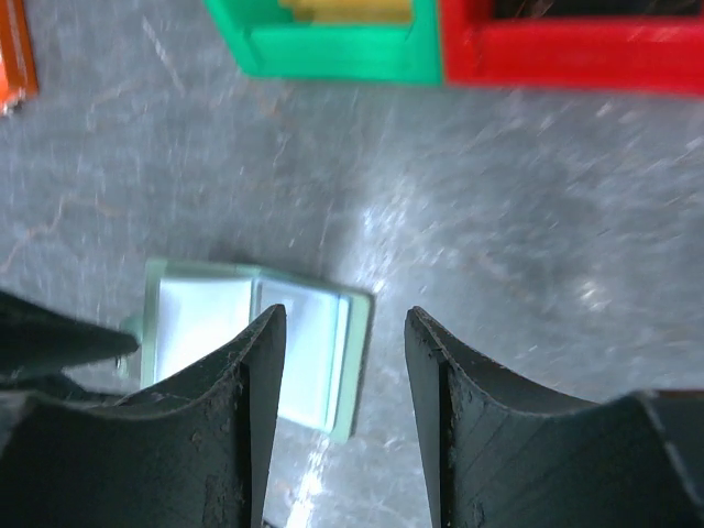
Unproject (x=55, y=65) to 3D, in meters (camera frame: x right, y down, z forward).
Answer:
(-0.254, -0.173, 0.368)

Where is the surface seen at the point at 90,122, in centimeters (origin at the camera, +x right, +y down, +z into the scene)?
(-21.8, -12.0, 35.9)

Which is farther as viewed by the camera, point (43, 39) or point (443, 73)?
point (43, 39)

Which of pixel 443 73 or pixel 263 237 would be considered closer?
pixel 443 73

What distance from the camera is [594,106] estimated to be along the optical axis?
0.676 ft

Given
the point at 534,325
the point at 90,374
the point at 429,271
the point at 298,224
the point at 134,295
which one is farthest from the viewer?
the point at 90,374

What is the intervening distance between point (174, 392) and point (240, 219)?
237 mm

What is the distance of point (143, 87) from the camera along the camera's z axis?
1.076 feet

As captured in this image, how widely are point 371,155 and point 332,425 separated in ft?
0.584

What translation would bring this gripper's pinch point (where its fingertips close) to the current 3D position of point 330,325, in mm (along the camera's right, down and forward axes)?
(-10, 20, 124)

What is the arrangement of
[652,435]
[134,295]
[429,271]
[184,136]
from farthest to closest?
[134,295] > [184,136] > [429,271] > [652,435]

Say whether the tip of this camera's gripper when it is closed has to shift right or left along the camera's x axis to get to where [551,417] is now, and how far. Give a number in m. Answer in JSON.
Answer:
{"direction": "right", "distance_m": 0.022}

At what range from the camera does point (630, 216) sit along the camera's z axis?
20.6 cm

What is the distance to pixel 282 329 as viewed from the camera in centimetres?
13.9

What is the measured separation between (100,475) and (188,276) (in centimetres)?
27.4

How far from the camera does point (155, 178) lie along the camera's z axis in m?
0.335

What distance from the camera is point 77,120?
0.366 m

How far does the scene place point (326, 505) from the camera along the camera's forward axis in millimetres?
308

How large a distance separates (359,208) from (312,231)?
3.6 cm

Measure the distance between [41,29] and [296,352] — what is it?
1.179 ft

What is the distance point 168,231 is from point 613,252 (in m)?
0.300

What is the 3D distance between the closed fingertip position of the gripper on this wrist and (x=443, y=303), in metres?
0.117

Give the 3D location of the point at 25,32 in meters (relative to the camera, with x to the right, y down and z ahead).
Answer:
(-0.283, -0.204, 0.373)

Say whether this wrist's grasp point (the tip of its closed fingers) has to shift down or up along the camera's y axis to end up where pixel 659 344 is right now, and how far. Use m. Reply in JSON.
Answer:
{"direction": "down", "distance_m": 0.021}

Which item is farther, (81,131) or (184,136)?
(81,131)

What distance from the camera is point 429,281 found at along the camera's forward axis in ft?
0.830

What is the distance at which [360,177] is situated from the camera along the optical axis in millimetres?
263
